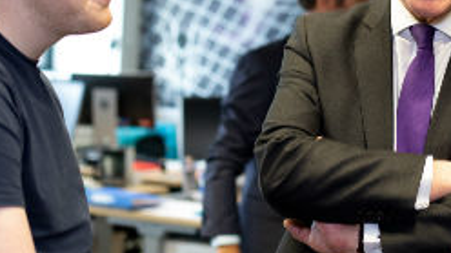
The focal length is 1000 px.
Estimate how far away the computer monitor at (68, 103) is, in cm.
522.3
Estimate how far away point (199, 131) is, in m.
5.391
